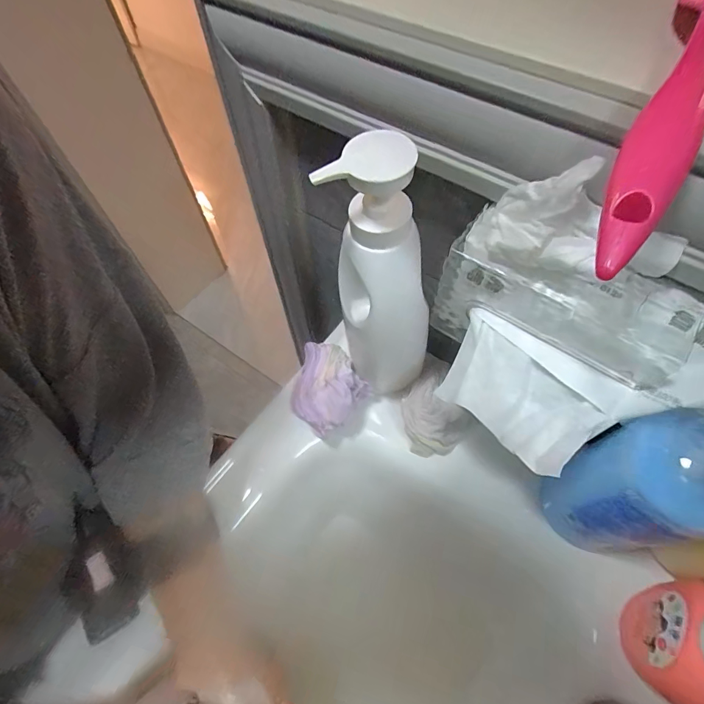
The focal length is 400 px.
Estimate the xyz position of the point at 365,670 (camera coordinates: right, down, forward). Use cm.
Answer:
(1.6, 37.7, 47.7)

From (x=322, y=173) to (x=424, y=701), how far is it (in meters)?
0.547

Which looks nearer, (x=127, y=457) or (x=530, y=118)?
(x=530, y=118)

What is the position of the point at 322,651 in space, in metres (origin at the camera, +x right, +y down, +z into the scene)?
(-0.036, 0.367, 0.492)

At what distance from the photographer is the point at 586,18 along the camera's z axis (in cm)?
34.1

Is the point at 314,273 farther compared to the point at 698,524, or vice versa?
the point at 314,273

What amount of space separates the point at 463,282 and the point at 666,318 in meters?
0.137

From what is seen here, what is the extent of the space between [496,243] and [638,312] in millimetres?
106

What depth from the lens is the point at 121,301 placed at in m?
0.269

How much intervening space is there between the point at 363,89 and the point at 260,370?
119.8 centimetres

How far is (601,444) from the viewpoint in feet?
1.081

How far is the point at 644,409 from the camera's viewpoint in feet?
0.918

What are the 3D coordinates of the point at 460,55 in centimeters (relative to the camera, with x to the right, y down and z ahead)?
(7.7, -21.1, 28.6)

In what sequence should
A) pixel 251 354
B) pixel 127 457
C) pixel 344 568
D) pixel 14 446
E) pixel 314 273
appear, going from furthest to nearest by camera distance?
pixel 251 354 > pixel 314 273 > pixel 344 568 > pixel 127 457 > pixel 14 446

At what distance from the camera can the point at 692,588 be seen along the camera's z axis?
1.078 ft

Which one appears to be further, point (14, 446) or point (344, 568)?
point (344, 568)

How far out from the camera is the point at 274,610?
516 millimetres

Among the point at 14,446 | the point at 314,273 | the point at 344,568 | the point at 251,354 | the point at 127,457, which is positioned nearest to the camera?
the point at 14,446

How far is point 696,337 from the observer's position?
267mm

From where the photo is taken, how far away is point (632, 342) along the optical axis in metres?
0.273

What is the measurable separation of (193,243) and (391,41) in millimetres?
1550

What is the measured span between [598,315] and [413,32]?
0.796ft

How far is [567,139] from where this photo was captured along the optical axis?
26.7 centimetres
